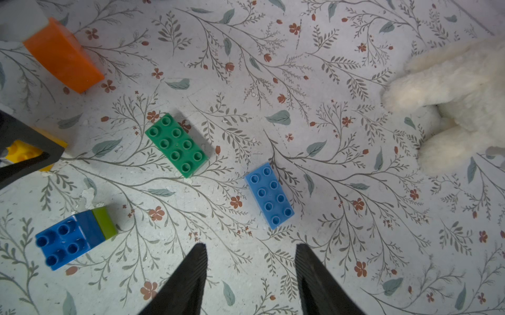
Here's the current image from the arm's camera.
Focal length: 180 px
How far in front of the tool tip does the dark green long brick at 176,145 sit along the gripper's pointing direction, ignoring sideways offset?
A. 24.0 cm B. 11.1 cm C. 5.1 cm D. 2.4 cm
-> B
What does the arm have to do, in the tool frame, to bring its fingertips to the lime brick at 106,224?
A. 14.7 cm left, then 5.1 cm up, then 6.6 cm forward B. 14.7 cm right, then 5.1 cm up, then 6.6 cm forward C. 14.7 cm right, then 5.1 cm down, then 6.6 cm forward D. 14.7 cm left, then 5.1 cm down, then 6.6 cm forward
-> D
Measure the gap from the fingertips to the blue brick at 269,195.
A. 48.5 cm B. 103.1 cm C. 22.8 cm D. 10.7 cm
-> D
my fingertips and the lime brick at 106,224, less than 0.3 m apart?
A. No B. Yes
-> B
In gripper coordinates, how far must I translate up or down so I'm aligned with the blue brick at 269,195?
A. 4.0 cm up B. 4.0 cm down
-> B
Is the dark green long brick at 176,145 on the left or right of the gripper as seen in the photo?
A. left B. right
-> A
